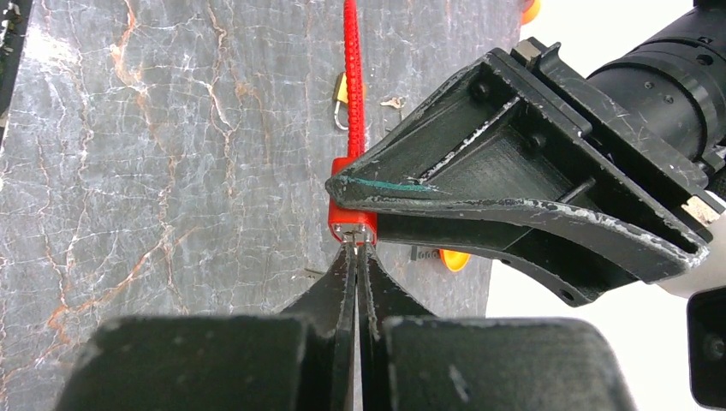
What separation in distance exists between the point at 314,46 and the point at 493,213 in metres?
0.301

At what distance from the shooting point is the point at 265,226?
0.341m

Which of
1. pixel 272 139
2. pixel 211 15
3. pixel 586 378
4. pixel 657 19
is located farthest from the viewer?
pixel 657 19

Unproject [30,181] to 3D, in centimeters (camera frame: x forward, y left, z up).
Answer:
(22.0, 19.8, 1.5)

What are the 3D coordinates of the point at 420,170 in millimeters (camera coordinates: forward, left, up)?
(146, -23, 14)

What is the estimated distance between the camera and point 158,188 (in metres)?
0.272

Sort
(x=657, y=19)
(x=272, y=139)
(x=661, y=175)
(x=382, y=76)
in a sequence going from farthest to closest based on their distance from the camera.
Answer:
(x=657, y=19) > (x=382, y=76) > (x=272, y=139) > (x=661, y=175)

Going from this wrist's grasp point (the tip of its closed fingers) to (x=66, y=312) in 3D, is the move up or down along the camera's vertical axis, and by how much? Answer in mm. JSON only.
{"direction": "down", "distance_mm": 52}

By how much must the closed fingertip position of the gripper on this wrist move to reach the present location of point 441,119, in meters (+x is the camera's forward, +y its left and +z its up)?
(0.003, -0.035, 0.053)

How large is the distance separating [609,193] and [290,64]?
0.301m

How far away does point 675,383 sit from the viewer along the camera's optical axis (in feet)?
1.772

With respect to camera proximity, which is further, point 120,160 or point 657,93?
point 120,160

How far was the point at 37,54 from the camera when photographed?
8.59 inches

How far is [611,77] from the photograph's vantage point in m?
0.153

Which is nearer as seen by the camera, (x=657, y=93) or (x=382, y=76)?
(x=657, y=93)

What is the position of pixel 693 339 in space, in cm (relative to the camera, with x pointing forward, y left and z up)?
(14.5, -13.1, -5.2)

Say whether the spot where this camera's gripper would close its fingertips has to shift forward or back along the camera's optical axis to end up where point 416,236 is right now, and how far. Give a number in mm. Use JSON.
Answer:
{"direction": "forward", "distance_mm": 26}

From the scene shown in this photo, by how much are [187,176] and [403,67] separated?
30.9 centimetres

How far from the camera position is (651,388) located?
0.555 metres

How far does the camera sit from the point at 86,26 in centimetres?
23.4

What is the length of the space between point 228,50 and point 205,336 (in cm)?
31.9

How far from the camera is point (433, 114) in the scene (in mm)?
152

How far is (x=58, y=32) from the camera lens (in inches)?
8.86

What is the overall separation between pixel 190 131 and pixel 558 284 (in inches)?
10.59

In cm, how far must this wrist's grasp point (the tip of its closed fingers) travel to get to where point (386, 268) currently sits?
33.4

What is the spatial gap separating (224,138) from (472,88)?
0.222 meters

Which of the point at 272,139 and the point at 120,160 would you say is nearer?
the point at 120,160
